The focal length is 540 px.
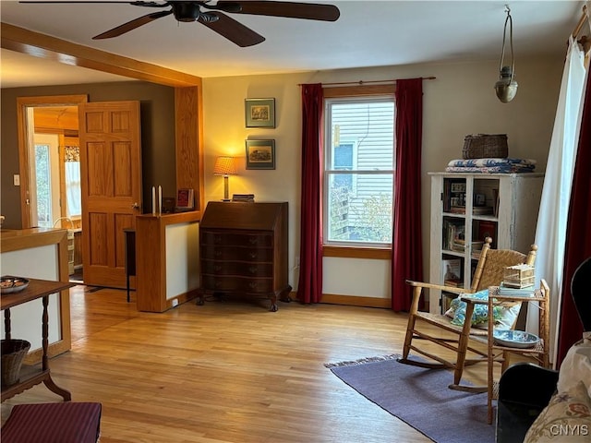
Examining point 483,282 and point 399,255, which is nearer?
point 483,282

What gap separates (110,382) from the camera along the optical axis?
3.42 m

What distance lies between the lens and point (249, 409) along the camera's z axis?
10.00 feet

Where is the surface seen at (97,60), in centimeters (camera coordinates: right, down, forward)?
(-157, -128, 425)

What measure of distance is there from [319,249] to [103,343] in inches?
87.2

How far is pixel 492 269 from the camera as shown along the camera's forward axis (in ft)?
12.0

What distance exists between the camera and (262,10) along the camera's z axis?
230cm

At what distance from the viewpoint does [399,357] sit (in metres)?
3.88

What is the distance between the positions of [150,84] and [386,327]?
366 centimetres

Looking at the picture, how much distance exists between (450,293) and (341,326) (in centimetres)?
97

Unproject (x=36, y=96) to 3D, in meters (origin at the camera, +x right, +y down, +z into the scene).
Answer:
(-3.11, -1.50, 6.41)

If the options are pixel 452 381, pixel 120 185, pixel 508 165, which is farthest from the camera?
pixel 120 185

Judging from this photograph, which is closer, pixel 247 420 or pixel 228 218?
pixel 247 420

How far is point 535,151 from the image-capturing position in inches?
183

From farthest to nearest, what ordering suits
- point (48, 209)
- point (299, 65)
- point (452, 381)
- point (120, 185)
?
point (48, 209) → point (120, 185) → point (299, 65) → point (452, 381)

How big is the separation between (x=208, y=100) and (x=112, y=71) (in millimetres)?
1248

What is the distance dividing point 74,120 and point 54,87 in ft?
5.31

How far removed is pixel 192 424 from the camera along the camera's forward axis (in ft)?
9.43

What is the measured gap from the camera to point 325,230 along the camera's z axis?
5.46 metres

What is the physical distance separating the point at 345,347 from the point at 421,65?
2.66m

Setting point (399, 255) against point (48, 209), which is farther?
point (48, 209)

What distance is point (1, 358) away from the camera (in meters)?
2.68

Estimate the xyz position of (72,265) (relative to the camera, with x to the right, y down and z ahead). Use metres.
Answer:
(-2.99, 0.59, 7.18)
